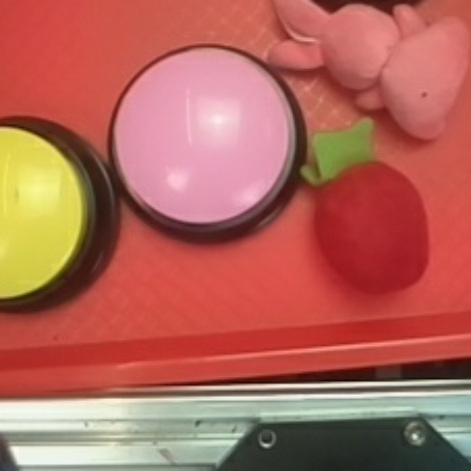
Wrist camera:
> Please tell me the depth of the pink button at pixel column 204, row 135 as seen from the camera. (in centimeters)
The camera is 27.9 cm from the pink button at pixel column 204, row 135.
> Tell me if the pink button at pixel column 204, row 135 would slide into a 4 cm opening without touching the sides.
no
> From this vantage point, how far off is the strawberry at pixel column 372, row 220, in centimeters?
Estimated at 27.8 cm.
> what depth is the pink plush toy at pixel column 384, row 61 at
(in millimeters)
Its depth is about 285 mm.
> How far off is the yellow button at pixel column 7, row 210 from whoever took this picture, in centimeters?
Close to 27.7 cm.
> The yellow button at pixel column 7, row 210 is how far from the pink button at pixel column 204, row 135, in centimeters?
Roughly 8.6 cm in a straight line.
